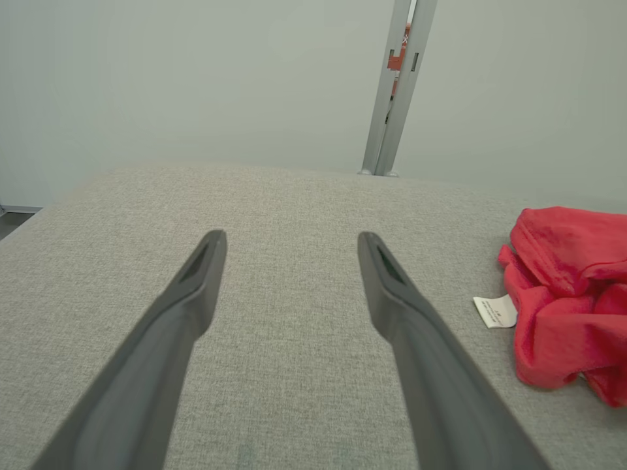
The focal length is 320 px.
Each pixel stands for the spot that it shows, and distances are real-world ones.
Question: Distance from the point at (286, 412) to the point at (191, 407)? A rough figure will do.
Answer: About 5 centimetres

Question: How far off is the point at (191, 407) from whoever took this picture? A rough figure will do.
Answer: About 17 centimetres

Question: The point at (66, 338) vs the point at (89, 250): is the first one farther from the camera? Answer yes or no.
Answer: No

